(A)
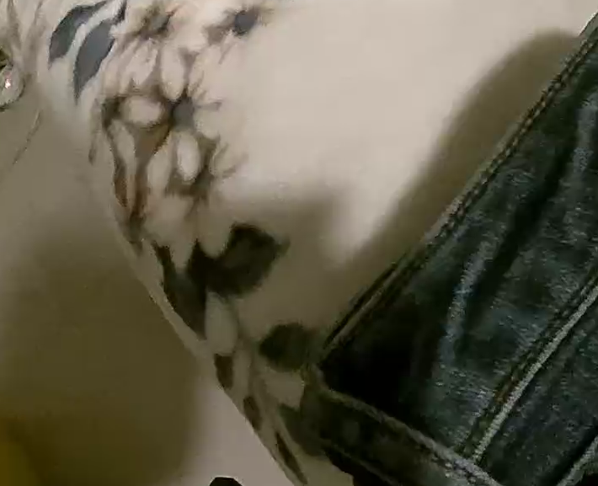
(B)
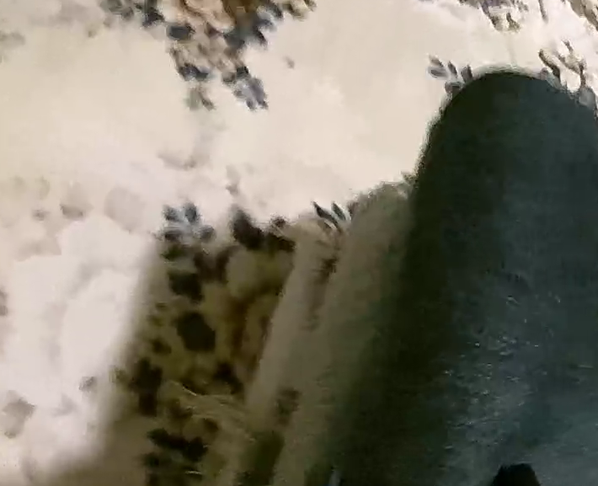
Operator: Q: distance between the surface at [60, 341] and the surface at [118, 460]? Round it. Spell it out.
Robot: Nine centimetres.
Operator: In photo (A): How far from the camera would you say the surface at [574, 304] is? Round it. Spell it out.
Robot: Nine centimetres.
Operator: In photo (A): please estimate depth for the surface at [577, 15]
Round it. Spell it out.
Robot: Thirteen centimetres.
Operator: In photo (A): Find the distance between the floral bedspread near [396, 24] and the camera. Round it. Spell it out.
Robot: Fifteen centimetres.
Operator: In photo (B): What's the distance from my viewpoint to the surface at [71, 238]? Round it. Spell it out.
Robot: Thirty-six centimetres.
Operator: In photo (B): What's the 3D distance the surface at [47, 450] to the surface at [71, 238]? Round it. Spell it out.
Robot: Fifteen centimetres.
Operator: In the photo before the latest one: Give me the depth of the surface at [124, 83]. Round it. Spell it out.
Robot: Eighteen centimetres.
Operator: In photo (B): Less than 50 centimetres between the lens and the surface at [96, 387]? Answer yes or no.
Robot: Yes.
